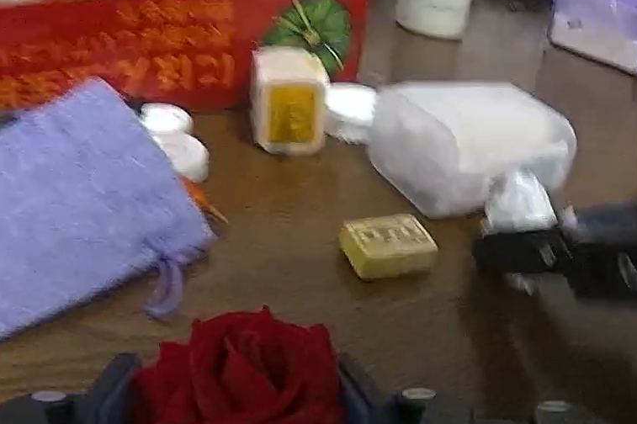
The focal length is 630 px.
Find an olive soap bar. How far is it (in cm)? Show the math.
Position in the image: (390, 246)
Edges: (341, 252), (435, 241)
Size in pixels = sqrt((435 - 341)^2 + (252 - 241)^2) = 95 px
Physical size: about 3.6 cm
Depth = focal length * physical size / size in pixels = 630 * 3.6 / 95 = 23.9 cm
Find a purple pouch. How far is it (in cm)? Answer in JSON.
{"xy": [7, 231], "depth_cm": 21.6}
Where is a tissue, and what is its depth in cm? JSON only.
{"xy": [520, 202], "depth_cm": 22.6}
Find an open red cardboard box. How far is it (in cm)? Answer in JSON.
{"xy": [74, 63], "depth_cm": 29.1}
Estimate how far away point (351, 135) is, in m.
0.315
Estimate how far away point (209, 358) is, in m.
0.127
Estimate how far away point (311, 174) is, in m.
0.288
